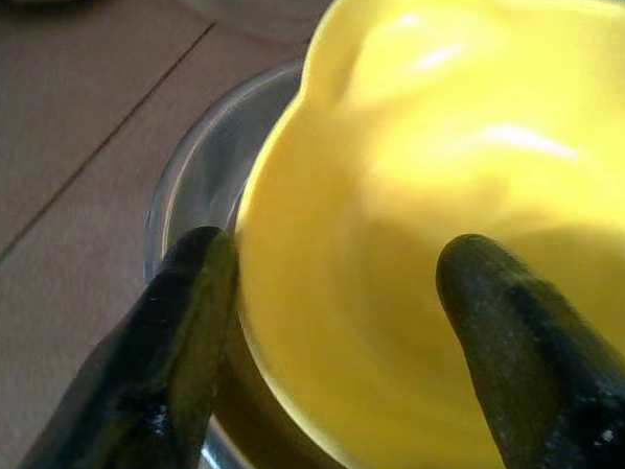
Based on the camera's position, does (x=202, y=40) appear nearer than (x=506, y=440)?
No

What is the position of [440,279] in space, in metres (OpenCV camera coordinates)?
(0.032, 0.011, 0.105)

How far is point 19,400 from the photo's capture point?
0.120m

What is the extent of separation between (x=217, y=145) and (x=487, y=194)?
0.093 metres

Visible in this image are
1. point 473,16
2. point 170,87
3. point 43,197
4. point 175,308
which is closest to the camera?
point 175,308

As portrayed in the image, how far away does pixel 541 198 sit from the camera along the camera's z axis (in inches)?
5.36

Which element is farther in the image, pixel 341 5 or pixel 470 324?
pixel 341 5

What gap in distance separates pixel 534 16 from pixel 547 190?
0.053 m

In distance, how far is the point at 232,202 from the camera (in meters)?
0.144

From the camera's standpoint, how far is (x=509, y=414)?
7.1 centimetres

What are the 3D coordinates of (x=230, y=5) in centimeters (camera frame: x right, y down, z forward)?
(-3.7, -10.3, 18.6)

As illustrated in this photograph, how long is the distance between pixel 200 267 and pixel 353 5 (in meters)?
0.096

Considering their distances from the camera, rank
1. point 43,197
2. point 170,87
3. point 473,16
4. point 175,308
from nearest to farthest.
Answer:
point 175,308 → point 473,16 → point 43,197 → point 170,87

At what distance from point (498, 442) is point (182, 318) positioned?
0.059 meters

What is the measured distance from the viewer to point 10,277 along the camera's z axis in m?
0.134

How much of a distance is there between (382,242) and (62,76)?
147 millimetres

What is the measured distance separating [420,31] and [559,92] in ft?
0.152

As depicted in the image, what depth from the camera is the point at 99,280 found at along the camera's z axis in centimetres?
13.7

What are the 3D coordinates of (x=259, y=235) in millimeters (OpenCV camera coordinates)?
(-14, 0, 109)

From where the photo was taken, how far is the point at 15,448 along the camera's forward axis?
0.377 ft

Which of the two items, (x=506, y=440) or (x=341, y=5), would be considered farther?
(x=341, y=5)

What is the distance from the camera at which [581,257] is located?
128mm

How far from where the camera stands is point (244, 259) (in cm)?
10.0
